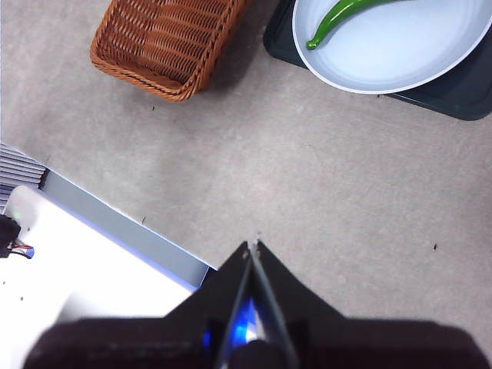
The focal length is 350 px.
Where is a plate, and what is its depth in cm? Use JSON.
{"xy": [395, 46], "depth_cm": 37.6}
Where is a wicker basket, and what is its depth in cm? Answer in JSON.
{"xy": [161, 45], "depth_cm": 49.7}
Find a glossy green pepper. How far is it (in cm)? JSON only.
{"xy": [327, 26], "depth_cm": 39.1}
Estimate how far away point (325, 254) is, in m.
0.37
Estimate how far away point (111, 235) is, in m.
0.49
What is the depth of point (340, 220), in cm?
37.0
